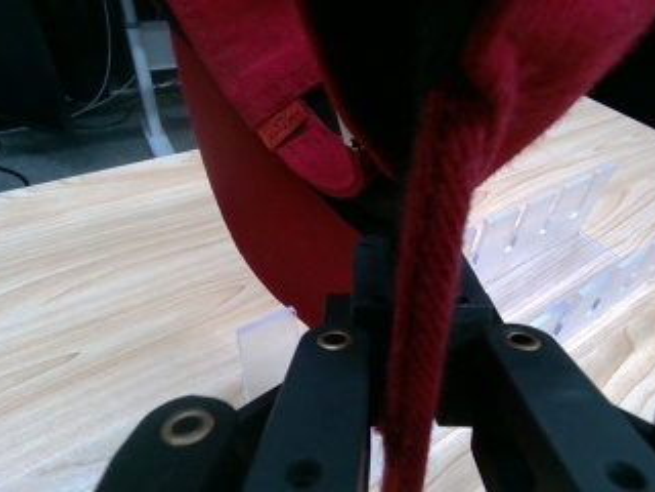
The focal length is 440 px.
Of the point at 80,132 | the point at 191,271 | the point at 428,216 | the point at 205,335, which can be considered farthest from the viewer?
the point at 80,132

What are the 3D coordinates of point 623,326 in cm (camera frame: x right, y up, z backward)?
(19.9, -5.5, -28.1)

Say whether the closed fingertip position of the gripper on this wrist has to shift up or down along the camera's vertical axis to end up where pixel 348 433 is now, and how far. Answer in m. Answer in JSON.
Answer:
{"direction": "down", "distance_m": 0.017}

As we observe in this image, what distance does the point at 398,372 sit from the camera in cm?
6.6

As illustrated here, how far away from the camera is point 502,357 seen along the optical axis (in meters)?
0.067

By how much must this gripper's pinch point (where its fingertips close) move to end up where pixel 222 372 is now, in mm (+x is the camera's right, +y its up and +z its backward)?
(-75, -63, -135)

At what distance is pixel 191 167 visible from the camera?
0.391m

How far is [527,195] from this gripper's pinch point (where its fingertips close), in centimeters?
32.4

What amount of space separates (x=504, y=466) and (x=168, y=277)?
0.867 feet

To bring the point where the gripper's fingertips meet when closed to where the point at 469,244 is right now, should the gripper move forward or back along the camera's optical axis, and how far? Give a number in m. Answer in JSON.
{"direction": "forward", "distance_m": 0.146}

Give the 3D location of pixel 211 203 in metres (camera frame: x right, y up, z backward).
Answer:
(-0.090, 0.033, -0.354)

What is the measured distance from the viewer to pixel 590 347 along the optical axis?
268 mm

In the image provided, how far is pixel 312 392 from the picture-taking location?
6.1 centimetres

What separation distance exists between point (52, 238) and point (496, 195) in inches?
13.71

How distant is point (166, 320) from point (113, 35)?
5.580 ft

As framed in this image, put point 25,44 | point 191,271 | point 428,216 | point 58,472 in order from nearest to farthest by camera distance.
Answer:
point 428,216 < point 58,472 < point 191,271 < point 25,44

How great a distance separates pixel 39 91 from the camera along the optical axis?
52.53 inches

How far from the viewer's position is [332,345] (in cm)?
7.5

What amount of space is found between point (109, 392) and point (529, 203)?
262 millimetres

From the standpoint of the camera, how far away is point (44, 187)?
1.172 feet

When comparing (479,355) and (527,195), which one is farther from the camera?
(527,195)

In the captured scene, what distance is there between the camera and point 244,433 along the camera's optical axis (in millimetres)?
62

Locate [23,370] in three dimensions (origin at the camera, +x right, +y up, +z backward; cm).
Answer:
(-15.9, -6.5, -24.2)

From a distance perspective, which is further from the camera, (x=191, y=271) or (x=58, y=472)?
(x=191, y=271)

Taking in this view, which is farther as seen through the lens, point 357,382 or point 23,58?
point 23,58

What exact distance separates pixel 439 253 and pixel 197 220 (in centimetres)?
30.4

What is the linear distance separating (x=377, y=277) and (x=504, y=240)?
21.9 centimetres
